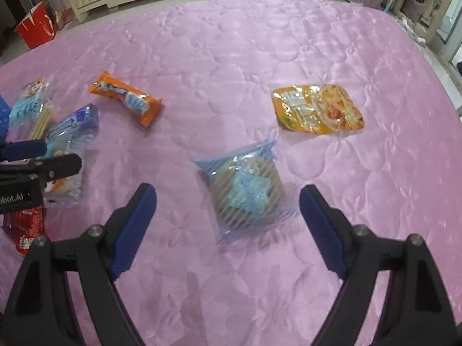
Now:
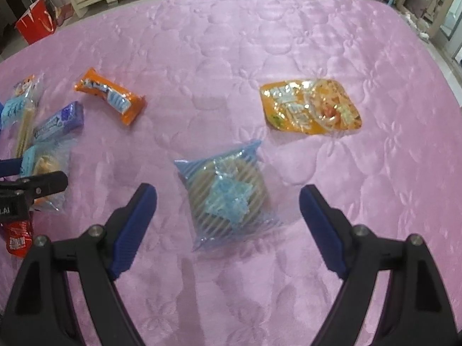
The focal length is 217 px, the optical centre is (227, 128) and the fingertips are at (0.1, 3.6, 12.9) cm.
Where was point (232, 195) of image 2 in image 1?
[253, 189]
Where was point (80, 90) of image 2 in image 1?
[94, 92]
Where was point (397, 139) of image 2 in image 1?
[397, 138]
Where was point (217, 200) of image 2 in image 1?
[239, 194]
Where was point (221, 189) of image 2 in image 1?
[242, 184]
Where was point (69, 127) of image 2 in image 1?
[84, 128]
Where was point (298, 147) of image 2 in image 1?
[308, 146]
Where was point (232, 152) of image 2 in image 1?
[249, 151]
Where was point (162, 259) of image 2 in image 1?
[184, 253]
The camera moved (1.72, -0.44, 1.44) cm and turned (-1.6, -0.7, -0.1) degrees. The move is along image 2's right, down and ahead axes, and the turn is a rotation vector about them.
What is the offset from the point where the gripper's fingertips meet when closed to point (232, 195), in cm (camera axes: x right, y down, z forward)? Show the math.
Same point in image 1: (253, 189)
Lens distortion: small
Without the rotation = (253, 189) rotated by (1.6, 0.7, 0.1) degrees = (255, 183)
Shift in x = 255 - 232 = 23 px
Pixels from centre = 255 - 227 = 28 px
Depth = (focal length * move right - pixels from centre * move ahead) / shift = (217 * 1.72 - 28 * 1.44) / 23 = (373.24 - 40.32) / 23 = 332.92 / 23 = 14.5 cm
Right of the camera: about 0.4 cm
Down from the camera: about 4.7 cm
From the fingertips = (right, down, depth) - fingertips = (0.4, 4.7, 14.5) - (0.1, 3.6, 12.9) = (0.3, 1.1, 1.6) cm
Would the fingertips close on that exact spot? maybe
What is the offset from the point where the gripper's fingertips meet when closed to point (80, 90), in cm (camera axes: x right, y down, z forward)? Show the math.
Same point in image 1: (94, 92)
Lens distortion: too large to triangulate
Depth: about 21.7 cm
Right of the camera: about -18.0 cm
Down from the camera: about -4.6 cm
From the fingertips = (right, down, depth) - fingertips = (-18.0, -4.6, 21.7) - (0.1, 3.6, 12.9) = (-18.1, -8.2, 8.8) cm
Would the fingertips close on that exact spot? no
